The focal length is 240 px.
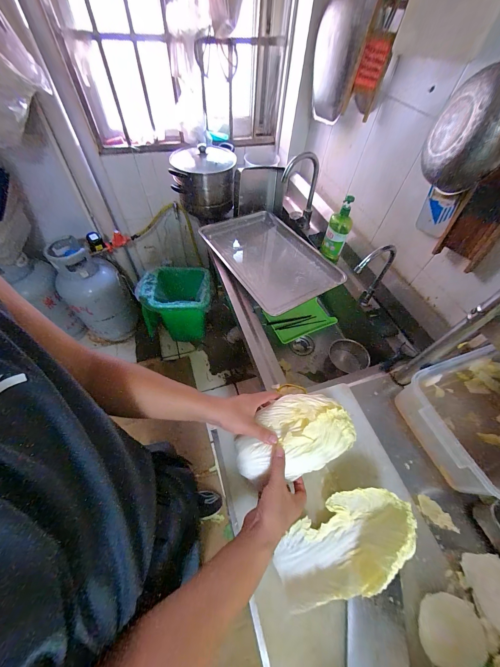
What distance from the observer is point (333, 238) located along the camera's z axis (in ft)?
3.281

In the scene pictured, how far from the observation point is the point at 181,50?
3.430ft

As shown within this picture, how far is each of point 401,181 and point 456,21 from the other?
349 mm

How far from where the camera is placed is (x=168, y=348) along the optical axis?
5.501ft

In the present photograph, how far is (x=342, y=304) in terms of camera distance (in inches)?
41.35

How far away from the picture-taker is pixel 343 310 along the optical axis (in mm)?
1052

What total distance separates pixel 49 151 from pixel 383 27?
4.636 feet

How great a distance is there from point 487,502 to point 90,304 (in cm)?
170.8

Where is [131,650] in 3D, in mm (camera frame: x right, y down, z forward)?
(-118, 315, 240)

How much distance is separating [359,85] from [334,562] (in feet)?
4.522

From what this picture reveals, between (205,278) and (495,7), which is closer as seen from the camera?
(495,7)

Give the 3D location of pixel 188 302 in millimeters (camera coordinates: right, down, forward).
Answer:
(-349, -176, 1370)

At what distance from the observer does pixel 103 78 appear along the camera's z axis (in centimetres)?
108.9

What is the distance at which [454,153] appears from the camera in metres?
0.556

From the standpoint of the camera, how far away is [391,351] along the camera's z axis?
89.7cm

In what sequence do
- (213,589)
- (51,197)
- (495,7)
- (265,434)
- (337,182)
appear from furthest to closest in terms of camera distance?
(51,197), (337,182), (495,7), (265,434), (213,589)

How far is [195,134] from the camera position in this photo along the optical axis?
127.3cm

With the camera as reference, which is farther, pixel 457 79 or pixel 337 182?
pixel 337 182

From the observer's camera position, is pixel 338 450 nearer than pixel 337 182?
Yes

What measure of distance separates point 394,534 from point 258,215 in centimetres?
124.9

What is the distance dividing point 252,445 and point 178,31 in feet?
5.471

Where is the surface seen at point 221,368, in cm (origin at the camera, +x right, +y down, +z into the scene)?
(-20.0, 24.1, 168.9)

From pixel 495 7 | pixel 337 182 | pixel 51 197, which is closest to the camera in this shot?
pixel 495 7
